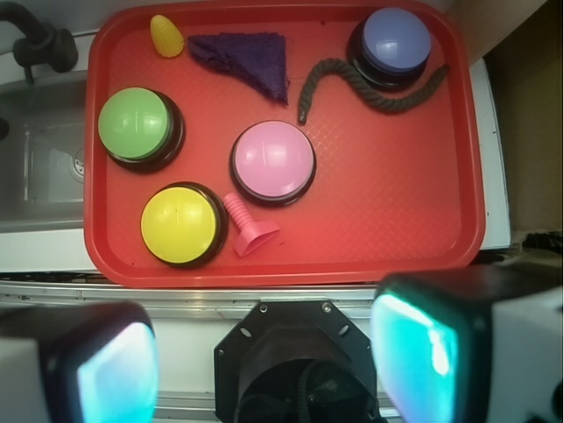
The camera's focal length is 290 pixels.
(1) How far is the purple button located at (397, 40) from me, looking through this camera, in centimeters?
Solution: ~27.4 centimetres
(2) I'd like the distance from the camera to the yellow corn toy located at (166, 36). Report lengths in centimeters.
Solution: ~28.9 centimetres
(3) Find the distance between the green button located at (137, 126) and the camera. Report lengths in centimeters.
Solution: ~27.2 centimetres
